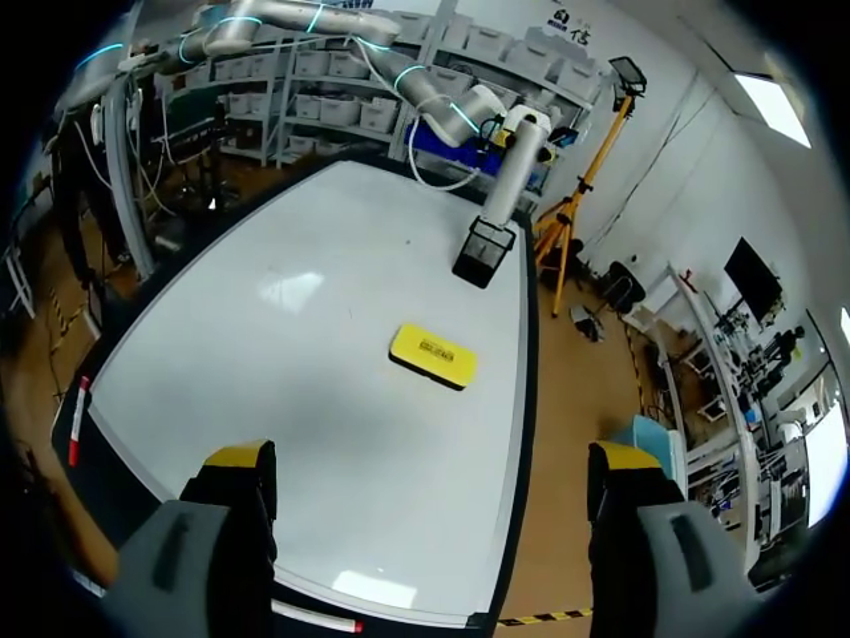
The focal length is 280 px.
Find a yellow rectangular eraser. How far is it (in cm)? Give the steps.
Pixel: (420, 351)
Edges: (395, 339), (472, 374)
Span in the image = sqrt((472 - 395)**2 + (374 - 339)**2) = 85 px
Actual span ~ 10.8 cm
Distance from the camera = focal length * actual span / span in the image = 280 * 10.8 / 85 = 35.6 cm
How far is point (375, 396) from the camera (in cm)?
31.9
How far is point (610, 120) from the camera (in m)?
1.524
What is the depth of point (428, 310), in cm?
43.1
